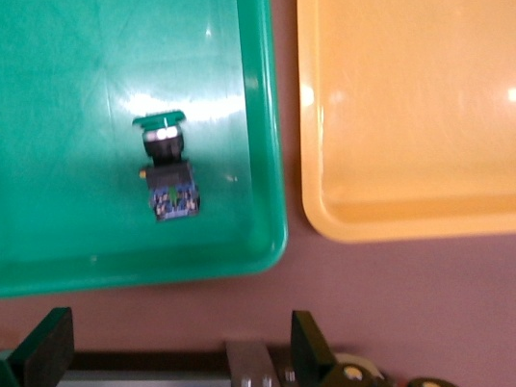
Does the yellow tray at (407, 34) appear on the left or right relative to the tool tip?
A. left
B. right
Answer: B
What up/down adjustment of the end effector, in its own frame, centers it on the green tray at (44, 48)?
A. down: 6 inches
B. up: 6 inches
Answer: B
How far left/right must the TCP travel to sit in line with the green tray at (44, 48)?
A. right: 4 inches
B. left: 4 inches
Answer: B
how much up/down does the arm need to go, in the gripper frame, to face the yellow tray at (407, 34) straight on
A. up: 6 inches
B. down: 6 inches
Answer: A
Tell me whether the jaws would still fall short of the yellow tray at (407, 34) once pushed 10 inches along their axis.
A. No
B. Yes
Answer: A
